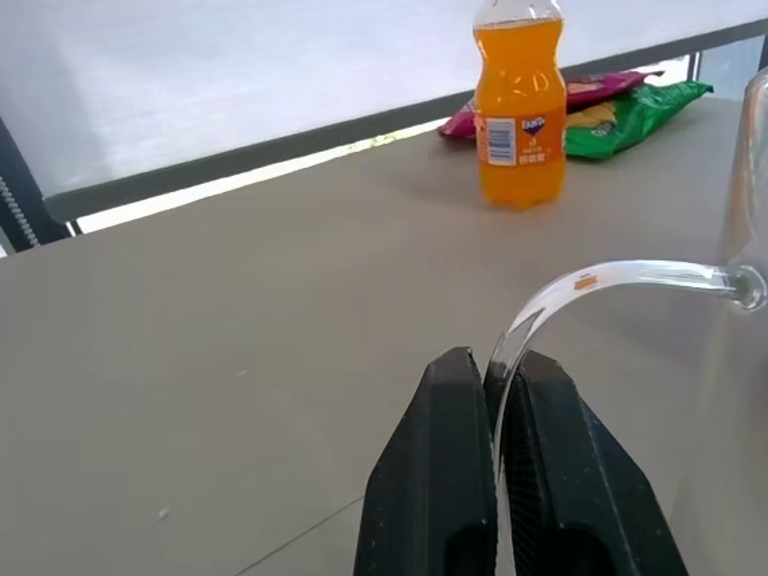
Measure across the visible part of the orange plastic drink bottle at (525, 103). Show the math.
Actual size: about 5.8 cm
Edges: (475, 105), (565, 103)
Apparent size = sqrt((565 - 475)^2 + (105 - 103)^2) = 90 px
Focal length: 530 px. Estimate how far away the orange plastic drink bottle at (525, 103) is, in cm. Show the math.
Depth = focal length * actual size / apparent size = 530 * 5.8 / 90 = 34.2 cm
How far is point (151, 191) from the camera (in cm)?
57.4
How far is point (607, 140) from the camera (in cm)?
43.2
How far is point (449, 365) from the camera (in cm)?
8.2
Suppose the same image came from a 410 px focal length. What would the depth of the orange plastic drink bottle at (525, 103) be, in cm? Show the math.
Depth = focal length * actual size / apparent size = 410 * 5.8 / 90 = 26.4 cm
